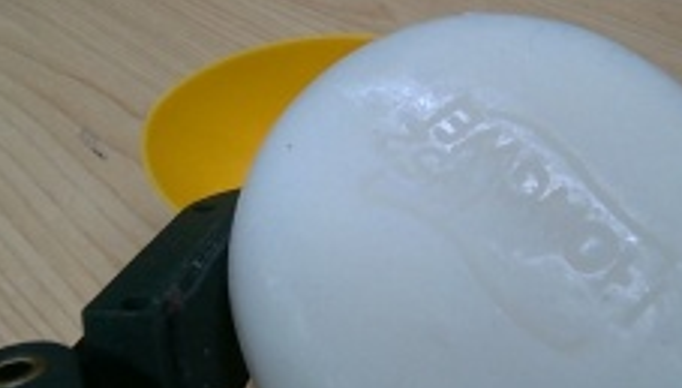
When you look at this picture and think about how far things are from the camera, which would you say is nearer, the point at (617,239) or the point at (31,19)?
the point at (617,239)
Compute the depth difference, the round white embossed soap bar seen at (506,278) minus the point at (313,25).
-20.2 centimetres
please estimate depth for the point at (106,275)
21.8 centimetres
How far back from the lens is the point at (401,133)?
7.4 centimetres
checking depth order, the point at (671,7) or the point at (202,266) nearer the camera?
the point at (202,266)
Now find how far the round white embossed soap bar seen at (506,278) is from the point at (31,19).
28.4 centimetres
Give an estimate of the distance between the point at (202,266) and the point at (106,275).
15.1 centimetres
